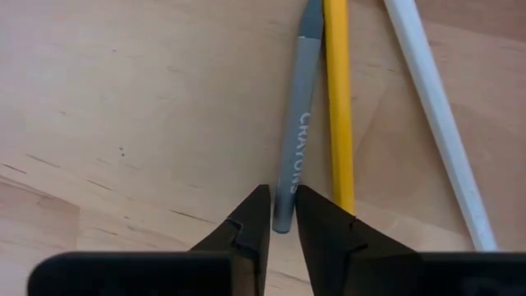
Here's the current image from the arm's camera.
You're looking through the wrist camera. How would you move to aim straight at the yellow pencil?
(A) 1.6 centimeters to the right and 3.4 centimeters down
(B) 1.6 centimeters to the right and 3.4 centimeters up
(B) 1.6 centimeters to the right and 3.4 centimeters up

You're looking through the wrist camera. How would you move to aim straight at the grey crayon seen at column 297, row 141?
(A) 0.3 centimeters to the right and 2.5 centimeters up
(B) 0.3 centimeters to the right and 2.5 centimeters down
(A) 0.3 centimeters to the right and 2.5 centimeters up

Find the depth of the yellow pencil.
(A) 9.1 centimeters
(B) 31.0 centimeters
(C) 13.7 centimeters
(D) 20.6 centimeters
(A) 9.1 centimeters

